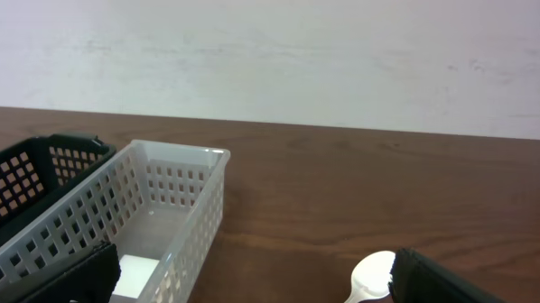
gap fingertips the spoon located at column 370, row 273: 0.237 m.
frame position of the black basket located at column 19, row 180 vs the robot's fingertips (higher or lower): Higher.
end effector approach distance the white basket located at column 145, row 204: 0.252 m.
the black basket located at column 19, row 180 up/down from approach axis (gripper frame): 0.093 m down.
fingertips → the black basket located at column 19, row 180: 0.371 m.
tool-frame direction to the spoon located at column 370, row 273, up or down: Down.
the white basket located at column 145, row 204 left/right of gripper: Left.
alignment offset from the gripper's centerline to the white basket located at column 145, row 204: 0.142 m to the left, then 0.140 m down.
